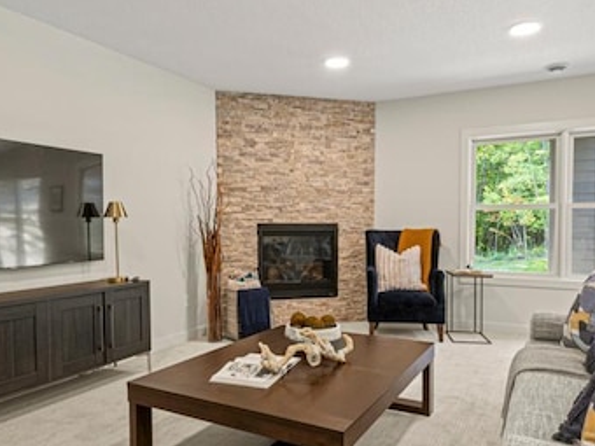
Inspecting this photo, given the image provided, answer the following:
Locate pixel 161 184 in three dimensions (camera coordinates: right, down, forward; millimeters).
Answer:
(-1223, -336, 4327)

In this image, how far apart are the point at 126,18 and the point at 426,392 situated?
303cm

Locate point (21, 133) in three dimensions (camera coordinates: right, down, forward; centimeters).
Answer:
(-185, -59, 322)

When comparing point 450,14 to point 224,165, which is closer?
point 450,14

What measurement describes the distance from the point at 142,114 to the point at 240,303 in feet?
6.10

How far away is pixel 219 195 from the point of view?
4901mm

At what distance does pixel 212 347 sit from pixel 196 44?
2520mm

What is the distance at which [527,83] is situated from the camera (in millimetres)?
4840

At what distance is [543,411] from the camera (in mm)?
1683

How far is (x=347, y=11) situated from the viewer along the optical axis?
10.4 ft

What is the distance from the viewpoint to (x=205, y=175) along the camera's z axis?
484 cm

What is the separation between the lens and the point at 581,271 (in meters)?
4.79

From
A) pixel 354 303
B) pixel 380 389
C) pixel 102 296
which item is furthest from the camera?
pixel 354 303

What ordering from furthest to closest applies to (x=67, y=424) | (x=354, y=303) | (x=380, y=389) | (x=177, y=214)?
1. (x=354, y=303)
2. (x=177, y=214)
3. (x=67, y=424)
4. (x=380, y=389)

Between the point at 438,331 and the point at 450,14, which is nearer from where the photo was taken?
the point at 450,14

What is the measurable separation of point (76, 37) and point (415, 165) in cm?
352

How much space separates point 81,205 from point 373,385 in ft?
8.35

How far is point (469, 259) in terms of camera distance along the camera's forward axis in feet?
17.0

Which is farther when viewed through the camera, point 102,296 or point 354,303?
point 354,303

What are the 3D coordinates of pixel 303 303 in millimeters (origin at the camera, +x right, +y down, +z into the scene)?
(60, 890, 5235)

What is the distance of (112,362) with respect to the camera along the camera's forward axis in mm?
3252

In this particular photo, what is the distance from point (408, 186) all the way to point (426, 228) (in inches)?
20.3

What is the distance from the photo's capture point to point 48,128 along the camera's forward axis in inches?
133
